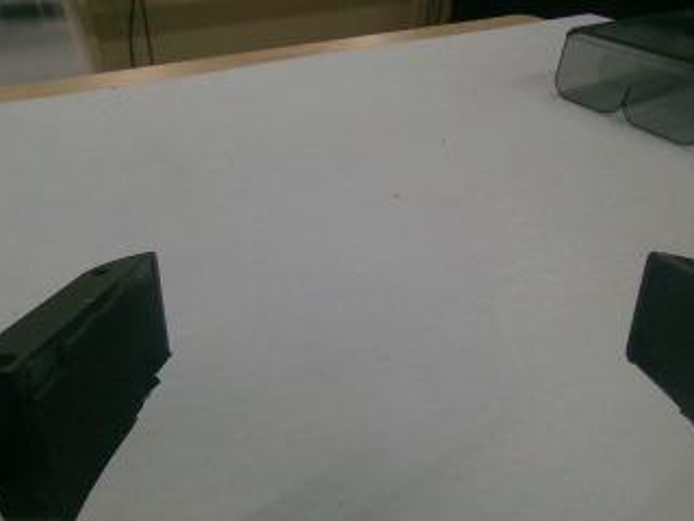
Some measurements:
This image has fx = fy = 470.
Tell me: point [413, 261] or point [413, 439], which is nearer the camera?
=> Point [413, 439]
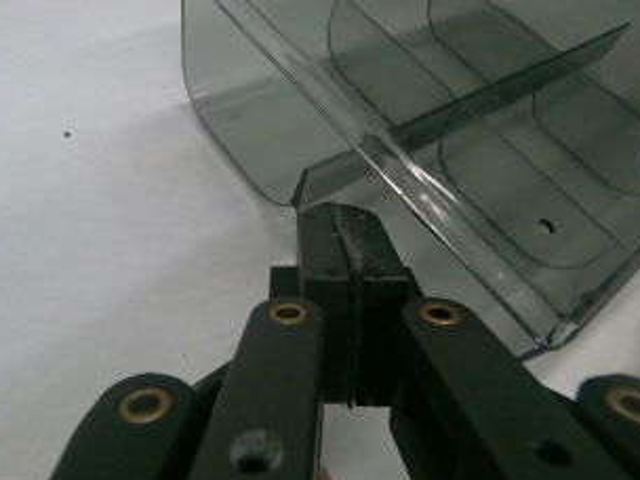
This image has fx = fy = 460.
Tell me: point [142, 20] or point [283, 150], which is nearer the camera?
=> Point [283, 150]
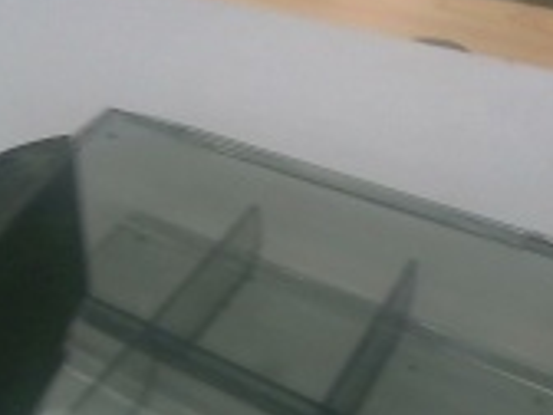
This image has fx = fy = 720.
Tell me: point [297, 340] or point [436, 14], which is nearer the camera?
=> Point [297, 340]
